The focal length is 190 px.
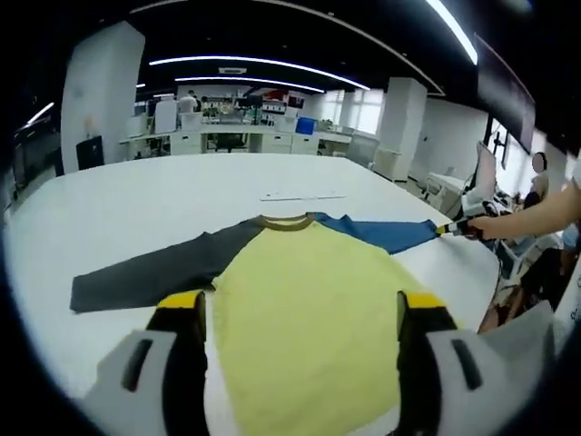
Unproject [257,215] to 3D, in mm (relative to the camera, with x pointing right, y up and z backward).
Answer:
(-103, -5, -464)

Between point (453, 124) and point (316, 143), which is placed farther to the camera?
point (453, 124)

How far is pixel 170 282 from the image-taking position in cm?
23.9

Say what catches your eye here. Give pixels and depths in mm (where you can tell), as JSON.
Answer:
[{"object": "broad white counter", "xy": [182, 194], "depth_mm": 501}, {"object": "dark screen", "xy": [503, 87]}]

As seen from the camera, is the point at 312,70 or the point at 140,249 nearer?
the point at 140,249

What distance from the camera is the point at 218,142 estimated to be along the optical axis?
2918 mm

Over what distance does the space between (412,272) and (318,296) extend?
0.227 meters

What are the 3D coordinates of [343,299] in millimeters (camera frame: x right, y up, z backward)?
(69, -134, -275)

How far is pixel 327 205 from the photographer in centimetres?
57.0

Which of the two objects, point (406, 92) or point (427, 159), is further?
point (427, 159)

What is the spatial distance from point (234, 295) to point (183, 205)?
1.074 ft

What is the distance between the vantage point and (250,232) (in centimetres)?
38.9

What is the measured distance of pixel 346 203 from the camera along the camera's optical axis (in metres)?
0.606

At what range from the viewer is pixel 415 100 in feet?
10.555

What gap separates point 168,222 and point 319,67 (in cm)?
565.5

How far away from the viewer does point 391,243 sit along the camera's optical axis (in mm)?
430

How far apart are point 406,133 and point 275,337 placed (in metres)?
4.533

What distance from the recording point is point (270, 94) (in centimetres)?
566.0
